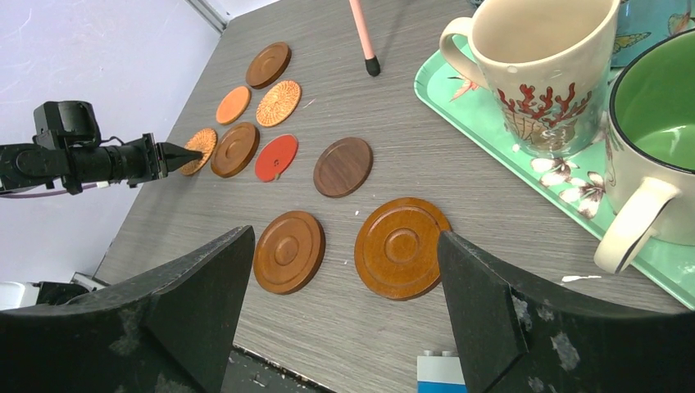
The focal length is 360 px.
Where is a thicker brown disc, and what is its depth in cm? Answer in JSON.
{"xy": [397, 264], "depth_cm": 36.7}
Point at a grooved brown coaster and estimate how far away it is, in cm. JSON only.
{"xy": [269, 65], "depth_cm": 69.1}
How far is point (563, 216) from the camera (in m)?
0.31
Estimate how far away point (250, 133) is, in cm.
61.6
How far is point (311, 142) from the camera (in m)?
0.53
